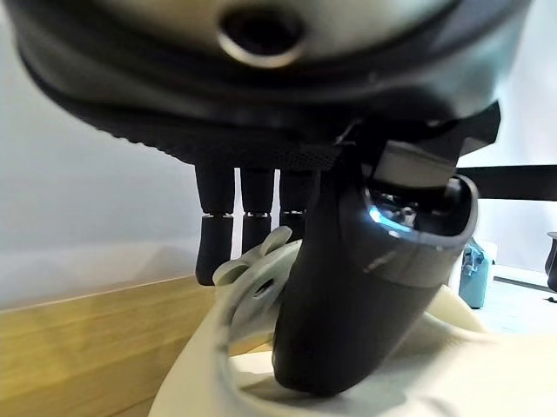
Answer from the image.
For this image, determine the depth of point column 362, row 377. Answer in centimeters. 8.3 cm.
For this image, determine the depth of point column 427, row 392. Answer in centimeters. 10.9 cm.
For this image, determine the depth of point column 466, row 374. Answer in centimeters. 12.2 cm.
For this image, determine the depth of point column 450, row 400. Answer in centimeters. 10.8 cm.
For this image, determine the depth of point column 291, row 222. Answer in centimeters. 14.7 cm.
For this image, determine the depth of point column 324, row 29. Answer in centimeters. 4.1 cm.
